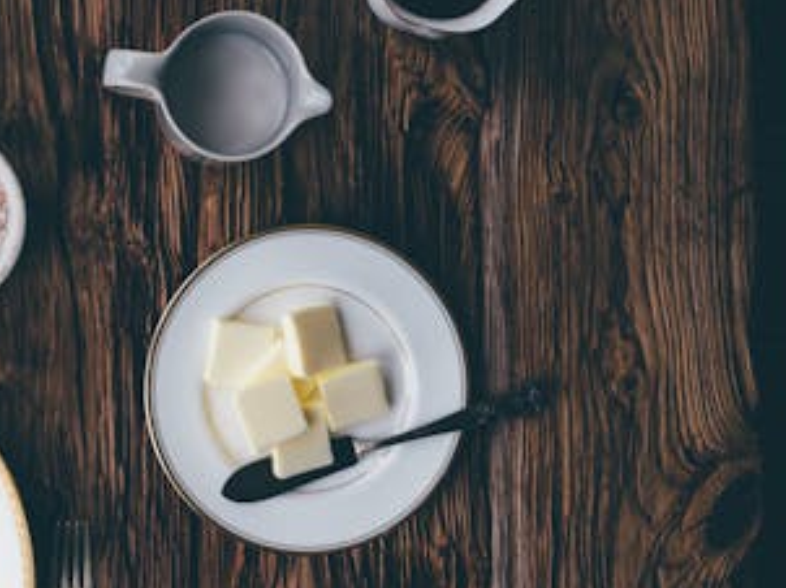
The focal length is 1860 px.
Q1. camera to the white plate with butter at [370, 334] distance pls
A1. Approximately 95.0 cm

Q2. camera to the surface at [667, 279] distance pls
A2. Approximately 96.9 cm

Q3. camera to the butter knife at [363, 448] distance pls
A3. Approximately 94.0 cm

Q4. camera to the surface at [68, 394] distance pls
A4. Approximately 95.8 cm

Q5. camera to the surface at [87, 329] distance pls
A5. Approximately 96.1 cm

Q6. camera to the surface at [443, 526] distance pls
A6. Approximately 96.0 cm

